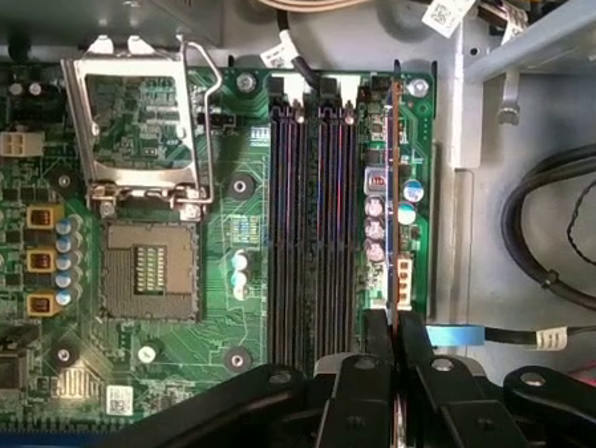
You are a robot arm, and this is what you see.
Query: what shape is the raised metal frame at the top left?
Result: Roughly rectangular, open in the middle
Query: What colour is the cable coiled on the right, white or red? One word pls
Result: Black
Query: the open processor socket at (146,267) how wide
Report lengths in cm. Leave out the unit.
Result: 4.0
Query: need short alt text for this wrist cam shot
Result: Gripper over a green circuit board in a metal case
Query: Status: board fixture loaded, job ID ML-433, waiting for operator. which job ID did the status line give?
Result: The job ID is ML-433.
